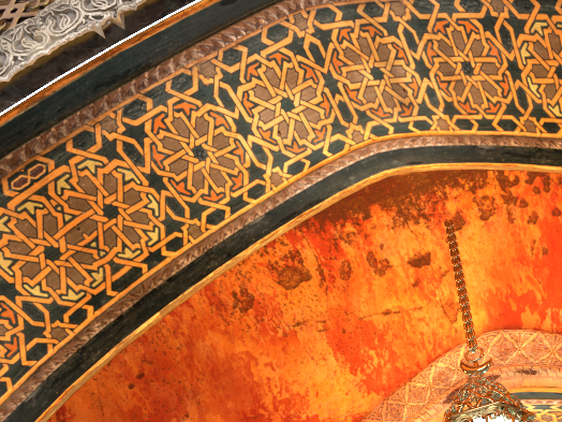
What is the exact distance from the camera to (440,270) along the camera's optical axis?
5846 mm

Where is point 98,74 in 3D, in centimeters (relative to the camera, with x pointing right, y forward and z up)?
(-60, 360, 46)

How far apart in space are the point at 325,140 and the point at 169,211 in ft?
2.24

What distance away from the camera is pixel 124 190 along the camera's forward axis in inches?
153

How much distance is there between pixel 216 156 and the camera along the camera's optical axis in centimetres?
397

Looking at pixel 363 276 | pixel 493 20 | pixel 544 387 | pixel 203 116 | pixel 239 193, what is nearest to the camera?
pixel 493 20

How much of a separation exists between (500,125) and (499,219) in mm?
1925

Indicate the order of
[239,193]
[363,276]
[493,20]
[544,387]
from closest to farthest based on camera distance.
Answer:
[493,20] → [239,193] → [544,387] → [363,276]

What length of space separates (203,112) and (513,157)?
4.16 ft

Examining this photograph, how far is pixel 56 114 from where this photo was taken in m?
3.61

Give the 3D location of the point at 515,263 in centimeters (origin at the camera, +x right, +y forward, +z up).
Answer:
(144, 572, -32)

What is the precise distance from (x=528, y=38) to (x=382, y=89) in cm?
72

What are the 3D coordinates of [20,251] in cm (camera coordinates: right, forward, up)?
(-89, 380, -16)

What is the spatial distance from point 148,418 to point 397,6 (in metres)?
3.71

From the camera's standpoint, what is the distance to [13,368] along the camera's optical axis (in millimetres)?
3977

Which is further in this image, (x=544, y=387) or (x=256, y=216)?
(x=544, y=387)

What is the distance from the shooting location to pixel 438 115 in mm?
3936

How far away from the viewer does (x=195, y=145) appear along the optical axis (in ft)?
12.8

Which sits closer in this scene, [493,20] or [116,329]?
[493,20]

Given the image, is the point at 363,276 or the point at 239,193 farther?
the point at 363,276

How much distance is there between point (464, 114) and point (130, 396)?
135 inches

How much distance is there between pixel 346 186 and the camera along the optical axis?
14.1 feet

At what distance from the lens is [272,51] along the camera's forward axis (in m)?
3.77
